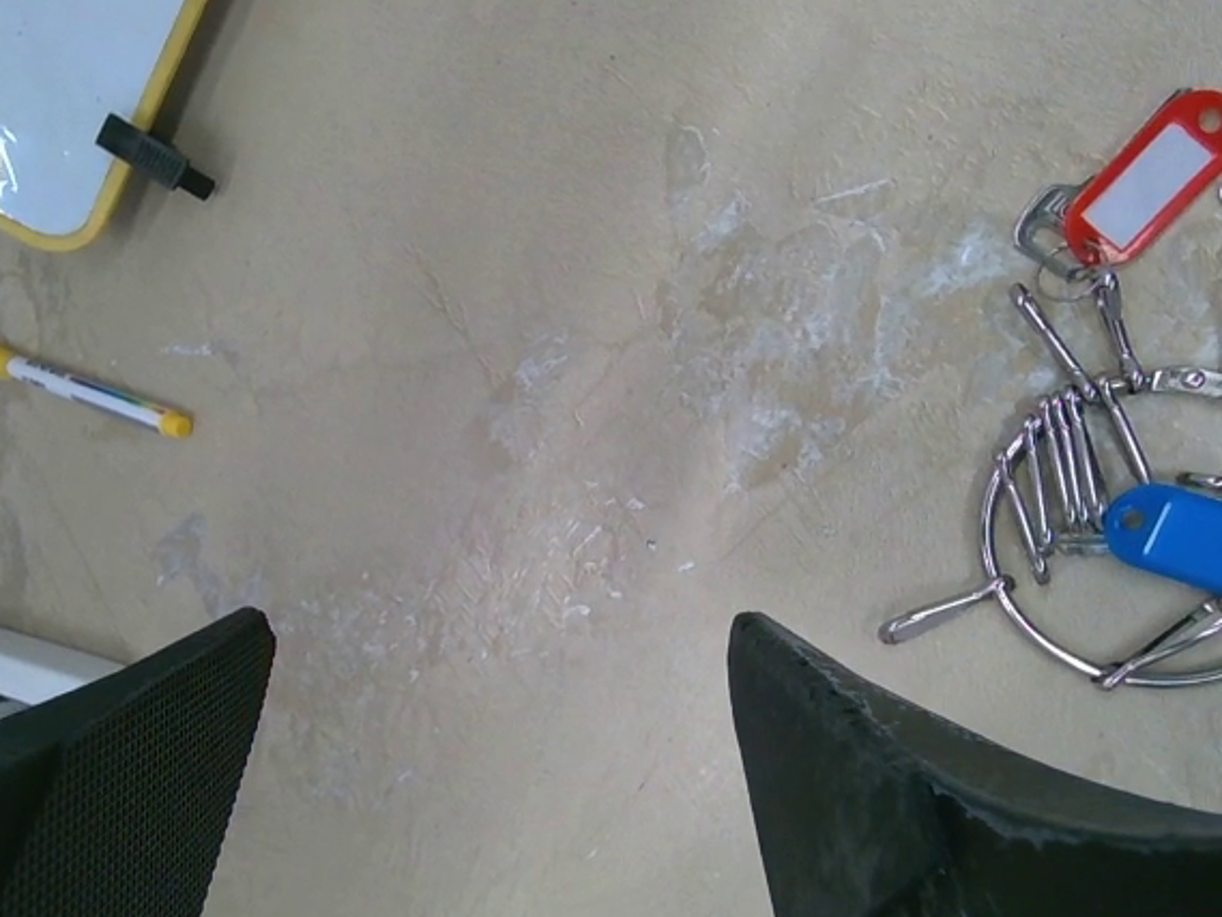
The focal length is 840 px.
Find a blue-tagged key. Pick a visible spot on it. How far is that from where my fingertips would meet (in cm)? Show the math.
Where the fingertips would meet: pixel (499, 633), depth ≈ 14.8 cm
Blue-tagged key: pixel (1162, 527), depth ≈ 20.9 cm
Ahead = object depth − fingertip depth = 20.9 − 14.8 = 6.1 cm
Right of the fingertips ≈ 16.4 cm
Down from the fingertips ≈ -1.6 cm
Total distance = √(ahead² + right² + down²) = √(6.1² + 16.4² + (-1.6)²) = 17.6 cm
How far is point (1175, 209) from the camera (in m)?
0.216
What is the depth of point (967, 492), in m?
0.238
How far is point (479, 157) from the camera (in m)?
0.289
